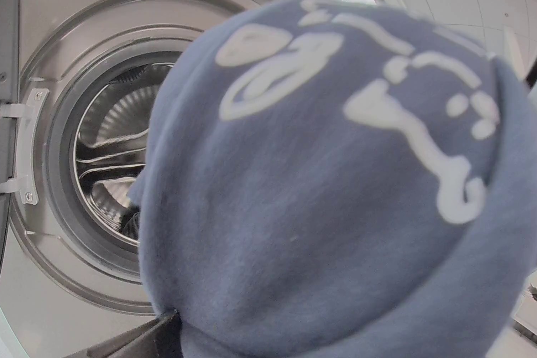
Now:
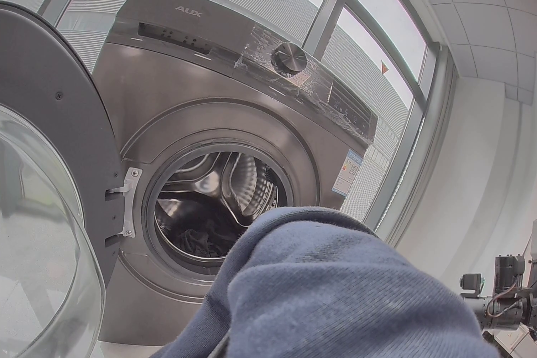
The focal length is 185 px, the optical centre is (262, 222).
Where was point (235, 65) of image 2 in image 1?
out of view
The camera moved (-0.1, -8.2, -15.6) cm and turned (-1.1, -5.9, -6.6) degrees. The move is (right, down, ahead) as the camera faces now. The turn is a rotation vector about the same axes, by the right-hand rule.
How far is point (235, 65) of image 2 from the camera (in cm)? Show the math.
Match in image 1: out of view, so can't triangulate
Estimated depth ~ 23.5 cm
